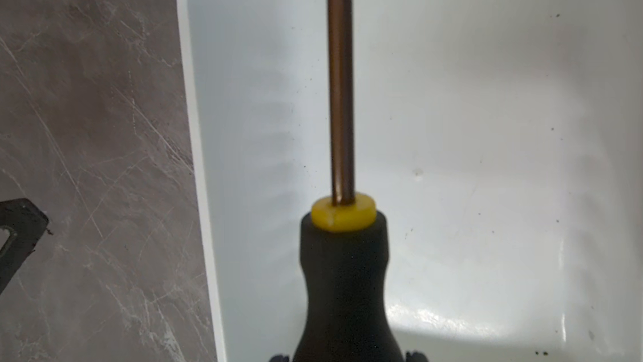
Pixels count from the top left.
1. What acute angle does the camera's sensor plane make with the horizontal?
30 deg
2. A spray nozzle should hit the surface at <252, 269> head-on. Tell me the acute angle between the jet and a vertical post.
82 deg
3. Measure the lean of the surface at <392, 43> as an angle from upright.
90 deg
